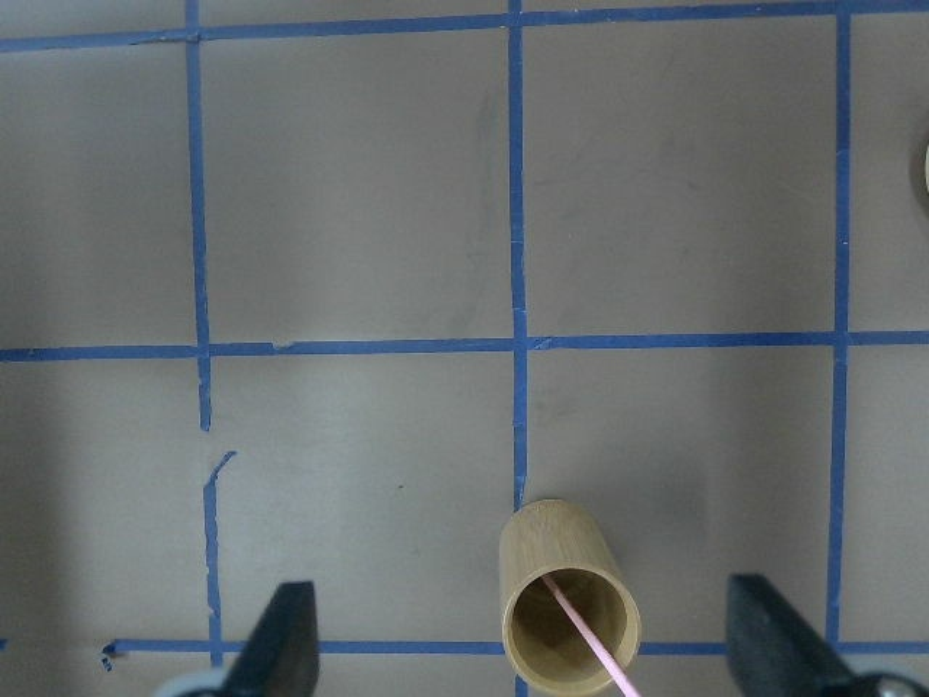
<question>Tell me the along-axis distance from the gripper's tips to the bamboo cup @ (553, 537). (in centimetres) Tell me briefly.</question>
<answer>About 26.7 cm.</answer>
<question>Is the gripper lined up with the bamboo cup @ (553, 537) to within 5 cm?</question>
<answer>No.</answer>
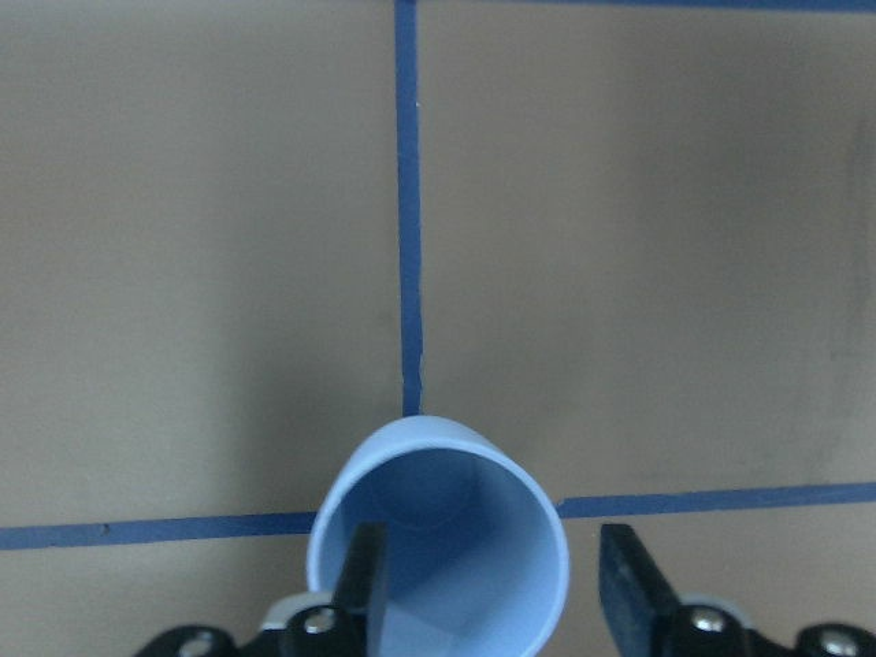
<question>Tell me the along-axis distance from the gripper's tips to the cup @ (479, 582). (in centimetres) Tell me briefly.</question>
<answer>About 7.5 cm.</answer>
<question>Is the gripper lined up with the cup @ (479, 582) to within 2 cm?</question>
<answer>No.</answer>
